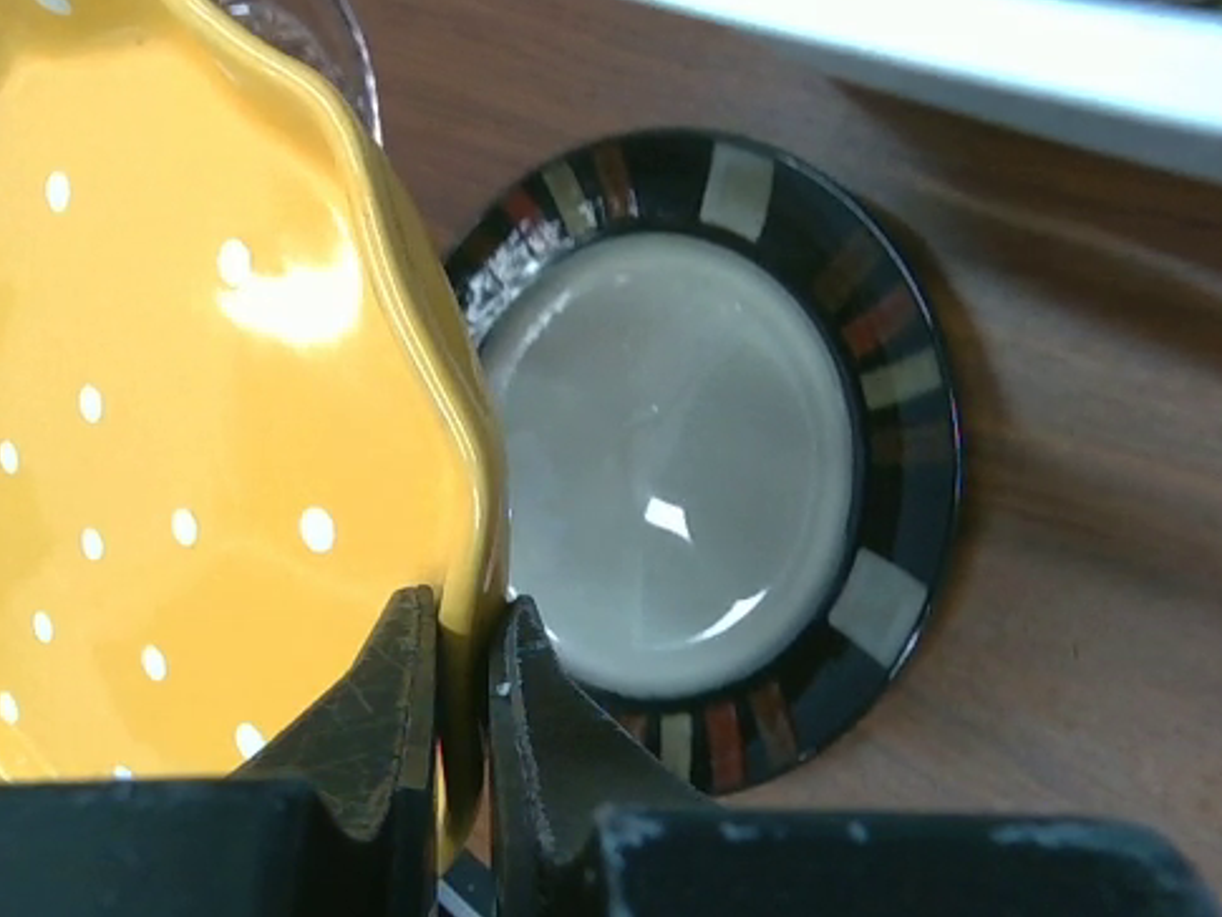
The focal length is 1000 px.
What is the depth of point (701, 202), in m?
0.323
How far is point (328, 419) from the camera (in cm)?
15.6
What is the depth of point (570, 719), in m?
0.094
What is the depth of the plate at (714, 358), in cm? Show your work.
Physical span ≈ 20.7 cm
Edge pixels: (659, 131), (789, 766)
Span in pixels = √((789 - 659)² + (766 - 131)²) = 648 px
Distance = focal length · physical span / span in pixels = 1000 · 20.7 / 648 = 31.9 cm
